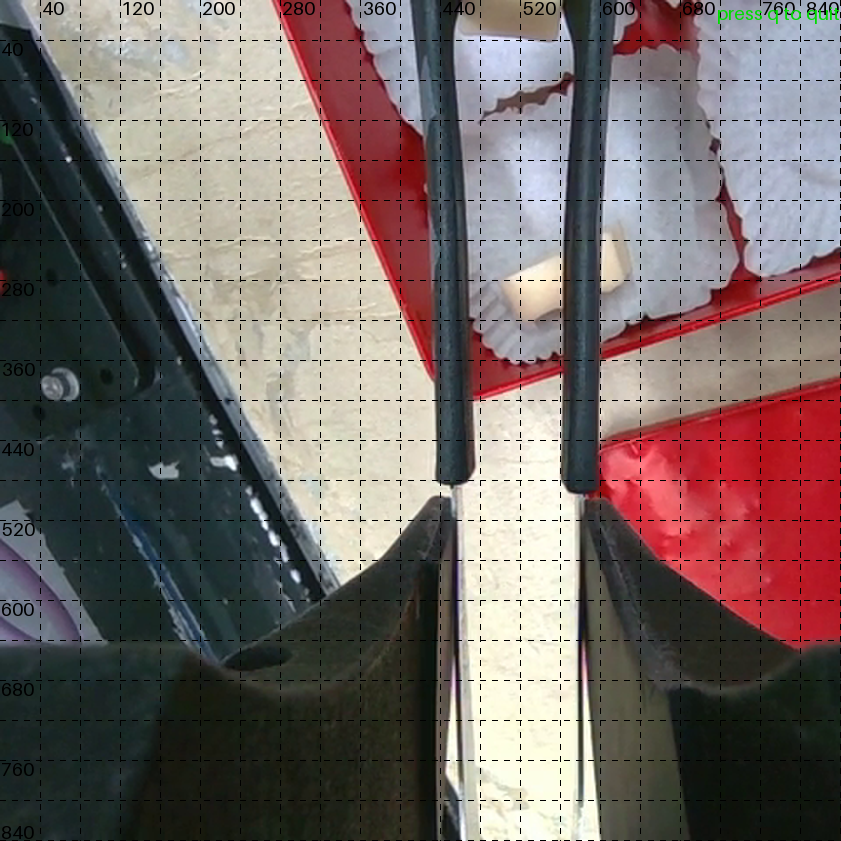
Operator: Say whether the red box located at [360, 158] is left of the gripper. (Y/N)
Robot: Y.
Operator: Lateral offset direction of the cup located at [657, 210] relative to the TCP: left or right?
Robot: Hmm, right.
